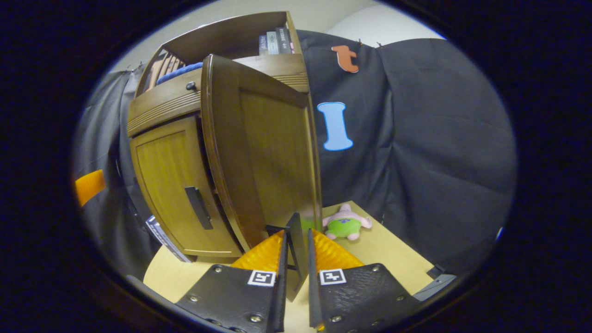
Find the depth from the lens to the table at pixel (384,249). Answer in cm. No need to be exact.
43 cm
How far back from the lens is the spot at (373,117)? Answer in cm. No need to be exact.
77 cm
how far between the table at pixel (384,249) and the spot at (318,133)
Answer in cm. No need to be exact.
70 cm
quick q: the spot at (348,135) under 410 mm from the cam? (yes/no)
no
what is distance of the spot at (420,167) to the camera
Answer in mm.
649 mm
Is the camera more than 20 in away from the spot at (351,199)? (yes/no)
yes
